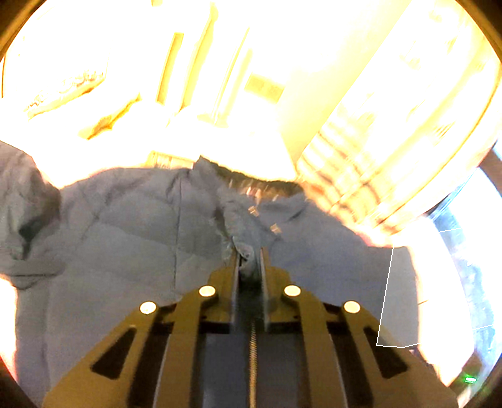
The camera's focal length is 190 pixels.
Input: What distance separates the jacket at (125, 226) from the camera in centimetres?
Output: 17.7 centimetres
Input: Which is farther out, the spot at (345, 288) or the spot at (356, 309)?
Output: the spot at (345, 288)
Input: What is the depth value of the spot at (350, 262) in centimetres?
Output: 24.5 centimetres
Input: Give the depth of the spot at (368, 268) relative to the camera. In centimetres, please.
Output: 24.3 centimetres
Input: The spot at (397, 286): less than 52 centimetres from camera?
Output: yes
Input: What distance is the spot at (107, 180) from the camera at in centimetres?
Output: 20.0 centimetres
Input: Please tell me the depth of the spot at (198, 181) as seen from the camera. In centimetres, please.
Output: 25.9 centimetres
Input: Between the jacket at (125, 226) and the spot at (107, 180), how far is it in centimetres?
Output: 7.7 centimetres
